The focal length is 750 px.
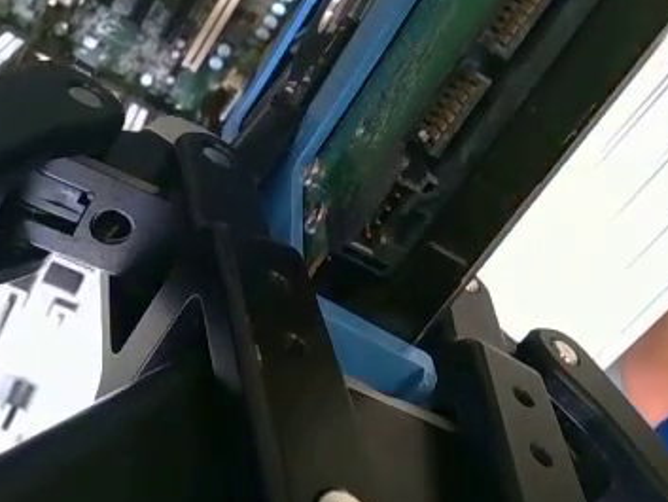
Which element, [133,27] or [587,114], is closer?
[587,114]

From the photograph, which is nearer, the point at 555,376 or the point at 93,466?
the point at 93,466

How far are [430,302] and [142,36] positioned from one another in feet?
1.22

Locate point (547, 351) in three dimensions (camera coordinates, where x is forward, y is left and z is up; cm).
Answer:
(12.4, -3.4, -1.6)

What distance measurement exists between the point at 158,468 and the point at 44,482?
11 mm

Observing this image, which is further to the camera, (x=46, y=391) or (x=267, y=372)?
(x=46, y=391)

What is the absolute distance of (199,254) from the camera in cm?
9.6

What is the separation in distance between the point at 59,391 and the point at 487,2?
586mm

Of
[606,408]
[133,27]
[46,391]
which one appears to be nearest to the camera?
[606,408]

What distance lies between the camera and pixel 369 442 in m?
0.09

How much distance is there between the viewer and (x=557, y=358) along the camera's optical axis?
4.83 inches

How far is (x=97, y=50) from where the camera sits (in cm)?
44.4

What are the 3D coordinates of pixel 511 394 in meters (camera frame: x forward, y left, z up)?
(0.102, -0.023, -0.019)

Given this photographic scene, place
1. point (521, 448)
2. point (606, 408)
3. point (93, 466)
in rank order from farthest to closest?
point (606, 408) → point (521, 448) → point (93, 466)

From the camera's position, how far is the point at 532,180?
11.1 cm

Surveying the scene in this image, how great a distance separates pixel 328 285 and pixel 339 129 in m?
0.03

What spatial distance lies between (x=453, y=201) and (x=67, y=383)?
1.843ft

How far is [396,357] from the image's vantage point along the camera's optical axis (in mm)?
112

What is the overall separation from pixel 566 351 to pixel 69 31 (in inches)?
15.59

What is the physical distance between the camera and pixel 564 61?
0.341ft

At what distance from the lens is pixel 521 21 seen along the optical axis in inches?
4.07

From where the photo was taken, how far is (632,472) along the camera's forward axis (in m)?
0.11

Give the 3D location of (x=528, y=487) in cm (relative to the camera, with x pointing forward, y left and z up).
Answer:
(8.7, -2.2, -2.6)
